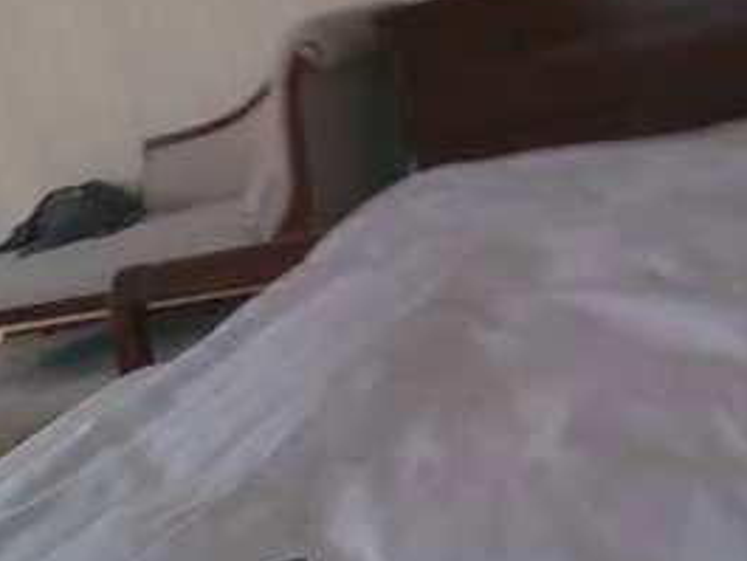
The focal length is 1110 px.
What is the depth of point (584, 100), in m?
3.019
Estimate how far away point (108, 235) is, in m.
3.590
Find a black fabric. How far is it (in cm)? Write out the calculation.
Pixel: (83, 210)
Opposite edges: (16, 228), (137, 198)
Size in pixels = √((137 - 16)² + (228 - 198)²) = 125 px
Real size ≈ 42.0 cm
Distance = focal length · real size / size in pixels = 1110 · 42.0 / 125 = 373.0 cm
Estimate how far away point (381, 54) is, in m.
3.229
